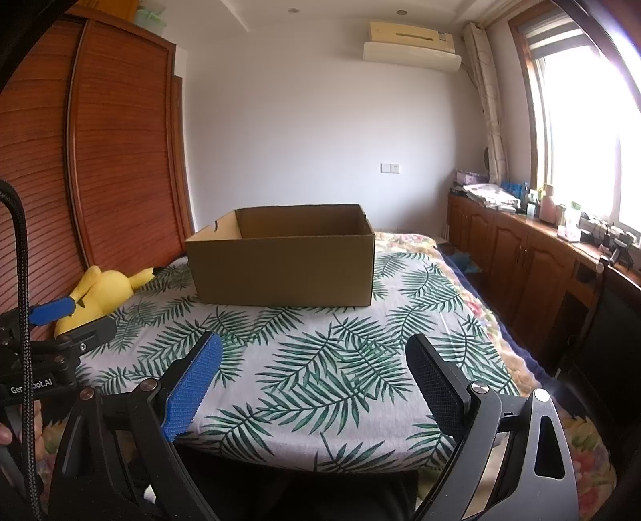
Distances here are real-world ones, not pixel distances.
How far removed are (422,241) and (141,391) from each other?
151.1 cm

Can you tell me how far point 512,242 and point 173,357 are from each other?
5.438 feet

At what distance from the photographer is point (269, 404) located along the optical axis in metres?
0.228

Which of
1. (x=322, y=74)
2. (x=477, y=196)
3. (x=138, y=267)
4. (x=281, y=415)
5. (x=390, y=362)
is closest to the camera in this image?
(x=281, y=415)

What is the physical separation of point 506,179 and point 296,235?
194.8cm

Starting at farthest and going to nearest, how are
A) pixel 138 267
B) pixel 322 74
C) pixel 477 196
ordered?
1. pixel 322 74
2. pixel 477 196
3. pixel 138 267

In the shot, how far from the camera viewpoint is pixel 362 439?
0.186 m

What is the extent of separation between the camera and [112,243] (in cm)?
78.5

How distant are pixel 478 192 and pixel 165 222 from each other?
2.071m

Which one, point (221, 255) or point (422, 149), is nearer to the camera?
point (221, 255)

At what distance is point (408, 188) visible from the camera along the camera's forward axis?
6.757 ft

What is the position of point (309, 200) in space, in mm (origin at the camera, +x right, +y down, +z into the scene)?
(-47, -597, 2196)

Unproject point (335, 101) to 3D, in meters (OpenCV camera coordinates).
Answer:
(0.185, -1.422, 1.791)

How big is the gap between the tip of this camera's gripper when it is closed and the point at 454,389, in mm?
79

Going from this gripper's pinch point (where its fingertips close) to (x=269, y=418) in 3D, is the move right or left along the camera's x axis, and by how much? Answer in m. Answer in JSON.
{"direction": "left", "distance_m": 0.047}

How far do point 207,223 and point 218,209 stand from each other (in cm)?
20.5

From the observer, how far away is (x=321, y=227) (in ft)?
1.869

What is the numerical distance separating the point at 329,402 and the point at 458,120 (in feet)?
8.151

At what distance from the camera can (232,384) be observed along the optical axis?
10.00 inches

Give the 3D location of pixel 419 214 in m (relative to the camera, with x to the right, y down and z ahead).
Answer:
(0.990, -0.483, 2.151)

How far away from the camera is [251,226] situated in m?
0.584

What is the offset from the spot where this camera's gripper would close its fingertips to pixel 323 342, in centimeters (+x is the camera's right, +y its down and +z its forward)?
(1.1, 6.7, 19.0)

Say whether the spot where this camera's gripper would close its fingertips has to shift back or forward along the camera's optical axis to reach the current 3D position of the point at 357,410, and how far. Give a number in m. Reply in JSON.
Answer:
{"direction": "forward", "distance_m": 0.088}

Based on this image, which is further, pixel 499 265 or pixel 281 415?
pixel 499 265

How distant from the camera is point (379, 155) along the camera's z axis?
1.963 m

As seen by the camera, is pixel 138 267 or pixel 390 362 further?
pixel 138 267

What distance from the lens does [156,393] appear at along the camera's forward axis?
6.3 cm
